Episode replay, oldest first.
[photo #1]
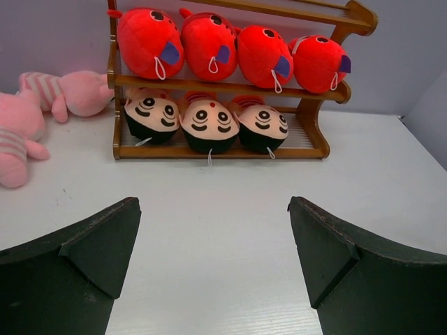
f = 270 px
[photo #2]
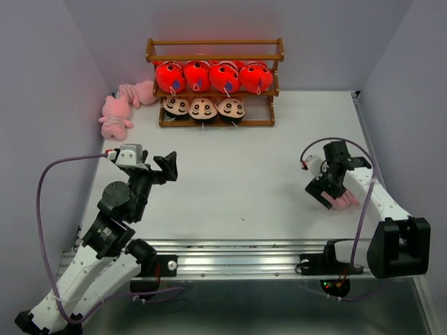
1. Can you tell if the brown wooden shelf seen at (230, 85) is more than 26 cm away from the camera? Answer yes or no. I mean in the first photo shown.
yes
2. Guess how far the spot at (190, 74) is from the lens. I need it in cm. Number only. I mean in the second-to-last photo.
50.3
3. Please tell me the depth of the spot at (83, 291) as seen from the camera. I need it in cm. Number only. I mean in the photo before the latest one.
9.1
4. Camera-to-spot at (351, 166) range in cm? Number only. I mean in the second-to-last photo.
68.2
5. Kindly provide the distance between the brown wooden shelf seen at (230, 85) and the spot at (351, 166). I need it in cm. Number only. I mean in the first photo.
38.0
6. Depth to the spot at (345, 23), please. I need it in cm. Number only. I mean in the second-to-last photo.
50.3
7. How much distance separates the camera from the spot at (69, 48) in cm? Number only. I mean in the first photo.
57.7
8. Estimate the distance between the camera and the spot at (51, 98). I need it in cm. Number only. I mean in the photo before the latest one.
56.5
